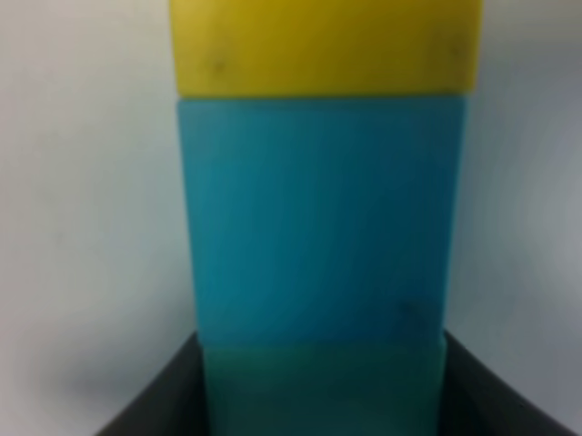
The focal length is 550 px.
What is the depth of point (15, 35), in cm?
10.0
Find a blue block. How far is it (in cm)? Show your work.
Location: (320, 199)
Endpoints: (321, 99), (325, 343)
Size in pixels = √((325 − 321)² + (343 − 99)²) = 244 px
Actual size ≈ 4.2 cm
Distance = focal length × actual size ÷ size in pixels = 550 × 4.2 ÷ 244 = 9.5 cm
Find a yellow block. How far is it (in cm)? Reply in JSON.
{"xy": [237, 47], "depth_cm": 8.1}
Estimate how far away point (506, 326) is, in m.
0.13
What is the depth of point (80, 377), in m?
0.10
